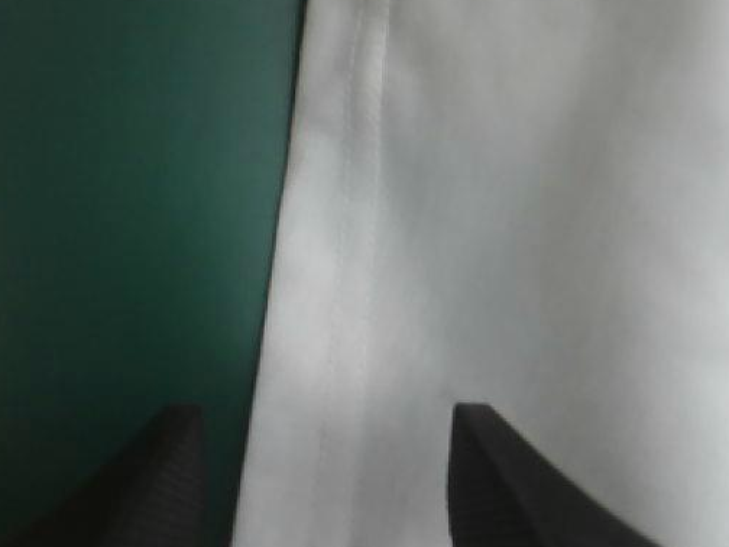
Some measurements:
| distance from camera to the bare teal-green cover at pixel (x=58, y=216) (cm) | 13.6 |
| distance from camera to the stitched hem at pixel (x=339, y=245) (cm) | 15.1 |
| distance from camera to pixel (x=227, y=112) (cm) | 14.6 |
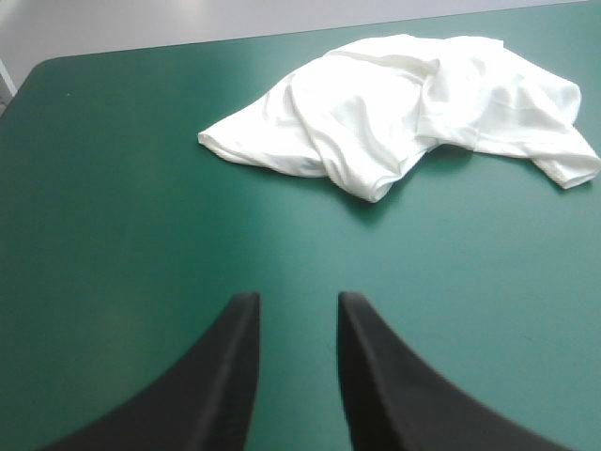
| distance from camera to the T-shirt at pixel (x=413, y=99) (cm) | 48.3 |
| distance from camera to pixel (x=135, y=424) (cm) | 6.4 |
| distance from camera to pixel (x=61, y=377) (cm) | 32.6 |
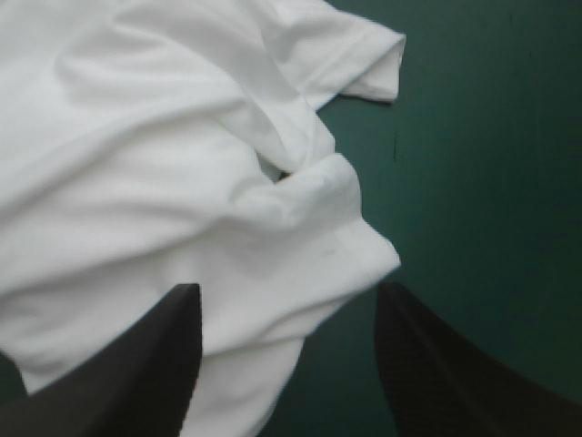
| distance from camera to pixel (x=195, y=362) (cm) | 11.2 |
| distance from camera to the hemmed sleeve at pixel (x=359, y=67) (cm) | 29.7 |
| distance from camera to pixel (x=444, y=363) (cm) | 7.8 |
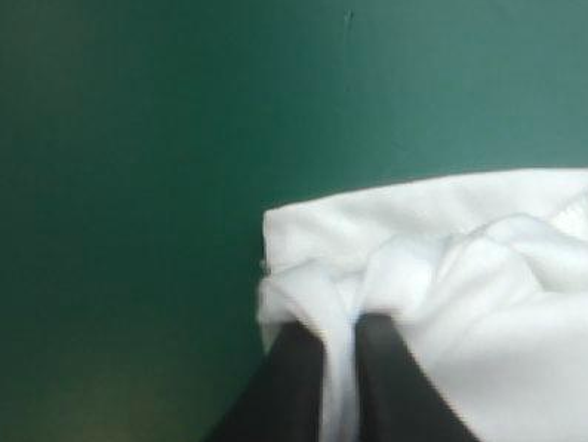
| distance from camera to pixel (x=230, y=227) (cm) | 21.1 |
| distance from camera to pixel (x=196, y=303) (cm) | 21.0 |
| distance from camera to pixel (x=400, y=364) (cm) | 9.8 |
